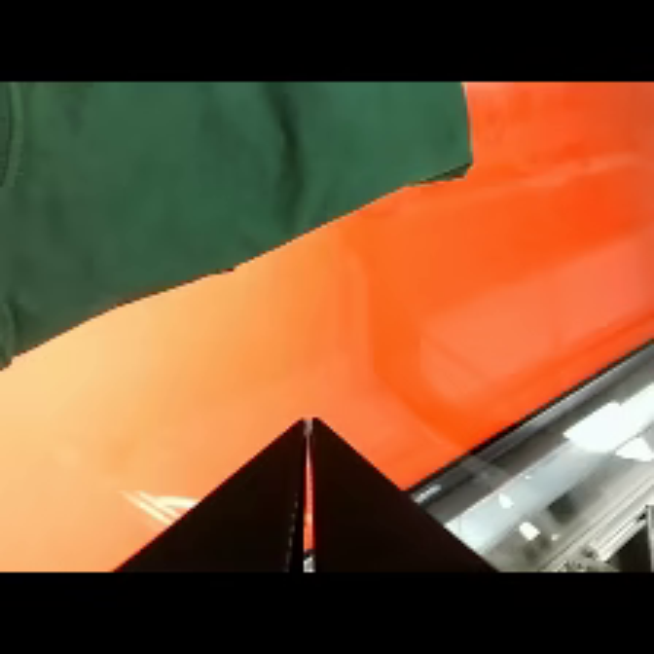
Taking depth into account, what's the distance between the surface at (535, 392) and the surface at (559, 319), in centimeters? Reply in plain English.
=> The distance of the surface at (535, 392) from the surface at (559, 319) is about 6.7 centimeters.
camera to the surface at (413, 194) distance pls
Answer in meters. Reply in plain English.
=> The z-distance from the camera to the surface at (413, 194) is 0.493 meters.
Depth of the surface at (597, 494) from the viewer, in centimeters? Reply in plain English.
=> The distance from the camera to the surface at (597, 494) is 63.5 centimeters.
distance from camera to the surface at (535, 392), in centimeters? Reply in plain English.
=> From where the picture was taken, the surface at (535, 392) is about 59.4 centimeters away.
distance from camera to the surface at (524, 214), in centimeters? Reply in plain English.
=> The surface at (524, 214) appears at a camera distance of 56.3 centimeters.
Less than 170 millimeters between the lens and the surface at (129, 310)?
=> No.
